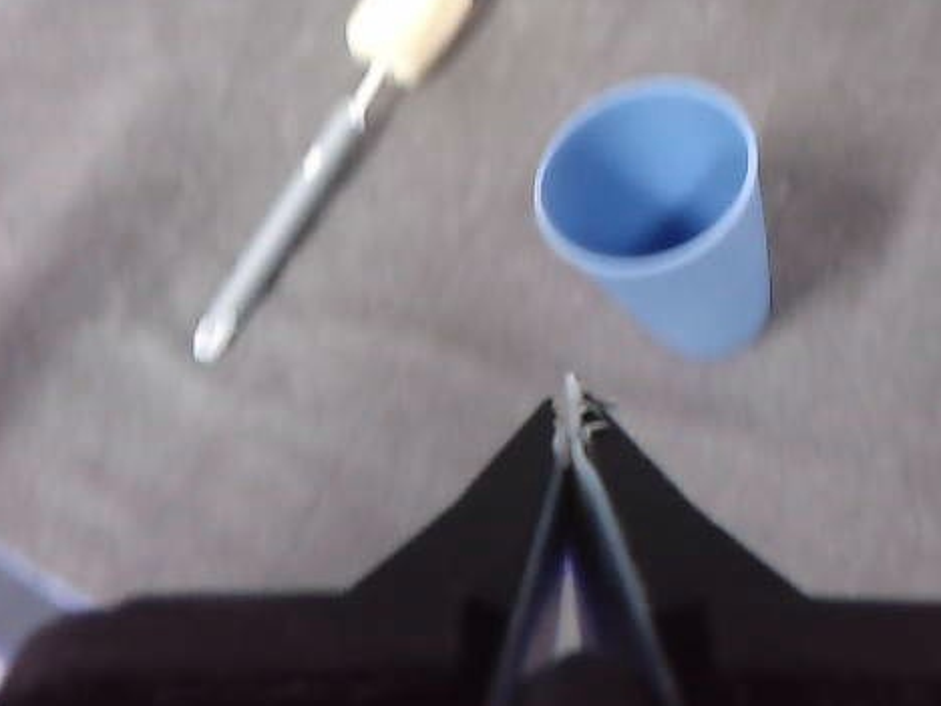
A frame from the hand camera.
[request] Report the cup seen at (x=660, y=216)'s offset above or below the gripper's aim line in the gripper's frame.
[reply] Down: 56 mm.
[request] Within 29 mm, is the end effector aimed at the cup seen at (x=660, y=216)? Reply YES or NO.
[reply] NO.
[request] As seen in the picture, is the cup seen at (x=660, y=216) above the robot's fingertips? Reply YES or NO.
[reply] YES.
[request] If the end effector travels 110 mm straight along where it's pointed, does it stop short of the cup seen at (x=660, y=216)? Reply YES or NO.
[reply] YES.
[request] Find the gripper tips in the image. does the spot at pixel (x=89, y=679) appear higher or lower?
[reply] Lower.
